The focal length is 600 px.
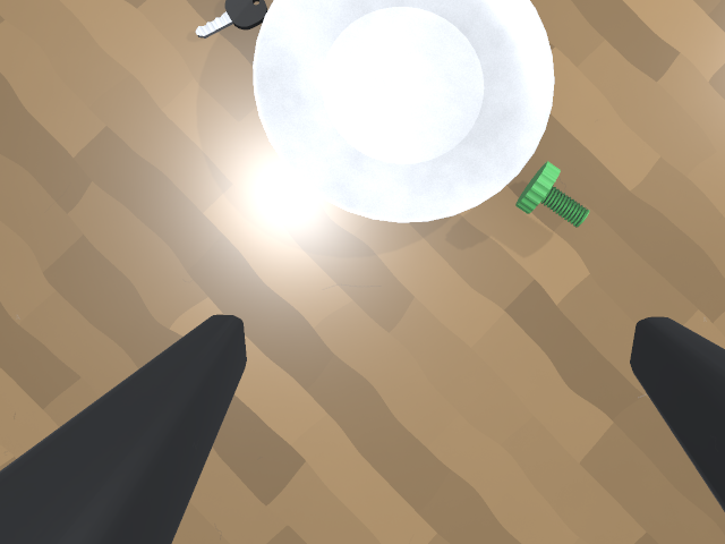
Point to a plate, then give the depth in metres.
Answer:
[403,100], 0.334 metres

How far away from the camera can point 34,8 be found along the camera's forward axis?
0.343 m

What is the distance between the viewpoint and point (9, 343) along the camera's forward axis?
326mm

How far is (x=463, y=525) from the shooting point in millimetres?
317

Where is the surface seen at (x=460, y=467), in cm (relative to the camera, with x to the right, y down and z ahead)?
(5.3, 10.5, 32.0)

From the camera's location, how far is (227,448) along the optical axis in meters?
0.321

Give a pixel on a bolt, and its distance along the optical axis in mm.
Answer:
(551, 196), 315 mm

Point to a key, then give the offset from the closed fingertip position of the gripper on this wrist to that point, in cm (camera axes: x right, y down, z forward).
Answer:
(236, 16), offset (-8.7, -15.9, 21.0)

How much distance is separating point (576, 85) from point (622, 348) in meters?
0.152

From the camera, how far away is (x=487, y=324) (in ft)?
1.072

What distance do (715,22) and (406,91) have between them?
18.9 cm

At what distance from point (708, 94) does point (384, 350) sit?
0.784 feet

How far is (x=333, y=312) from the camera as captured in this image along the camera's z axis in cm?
32.7

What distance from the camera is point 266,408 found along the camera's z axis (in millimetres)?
323

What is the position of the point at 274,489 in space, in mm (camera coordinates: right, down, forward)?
(-46, 115, 319)

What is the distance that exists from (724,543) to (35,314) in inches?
15.39

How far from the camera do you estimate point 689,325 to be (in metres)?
0.327
